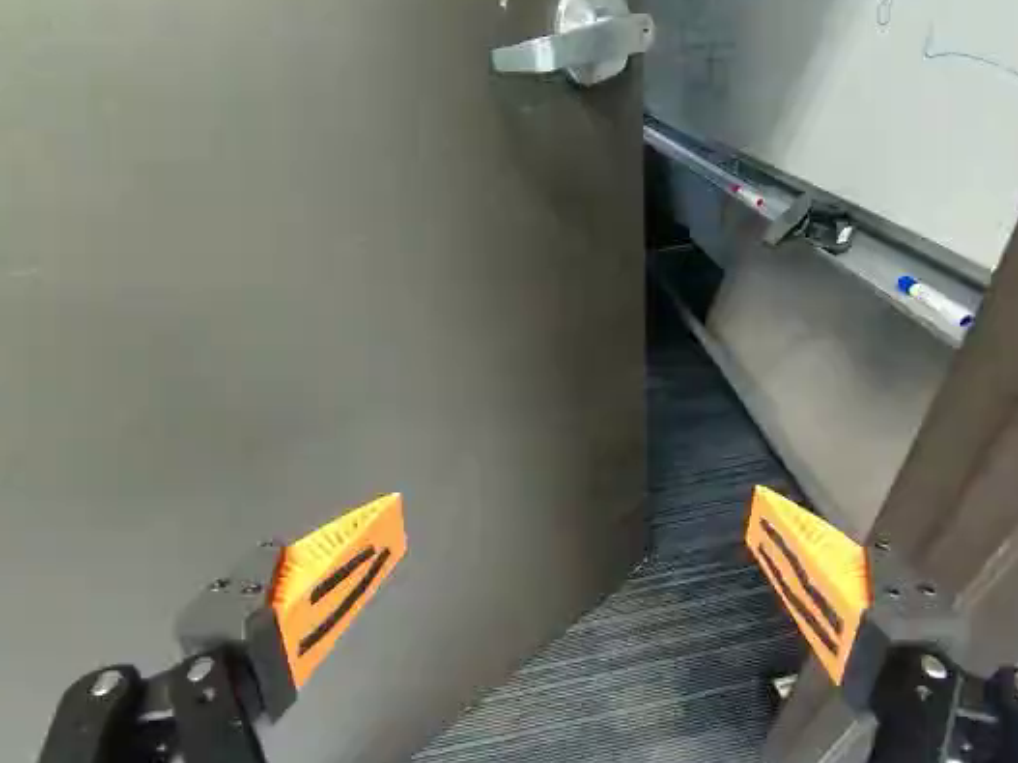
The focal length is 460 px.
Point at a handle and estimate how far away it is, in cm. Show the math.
Position in the image: (592, 33)
Edges: (553, 21), (605, 81)
Size in the image = √((605 - 553)² + (81 - 21)²) = 79 px
Physical size ≈ 7.3 cm
Depth = focal length × physical size / size in the image = 460 × 7.3 / 79 = 42.5 cm
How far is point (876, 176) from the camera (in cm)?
71.9
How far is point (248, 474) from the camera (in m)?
0.429
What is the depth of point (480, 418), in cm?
58.7
